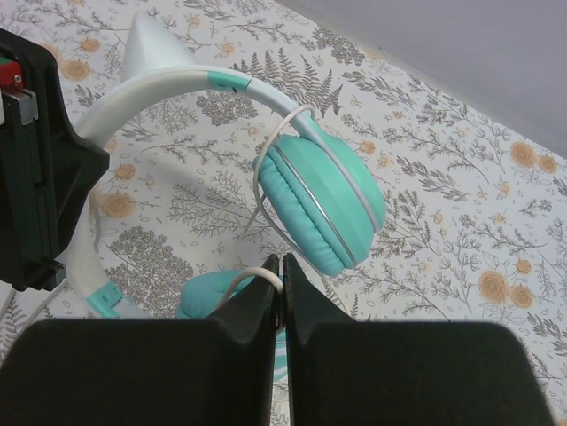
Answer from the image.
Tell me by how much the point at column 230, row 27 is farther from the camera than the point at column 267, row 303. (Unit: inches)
14.6 inches

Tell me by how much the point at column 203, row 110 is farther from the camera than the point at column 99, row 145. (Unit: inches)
8.8 inches

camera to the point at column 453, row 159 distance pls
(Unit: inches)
18.5 inches

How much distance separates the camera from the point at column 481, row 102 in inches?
19.8 inches

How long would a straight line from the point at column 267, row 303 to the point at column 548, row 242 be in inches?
20.2 inches

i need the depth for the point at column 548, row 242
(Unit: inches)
18.1 inches

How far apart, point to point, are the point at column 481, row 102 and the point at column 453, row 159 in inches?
4.4 inches

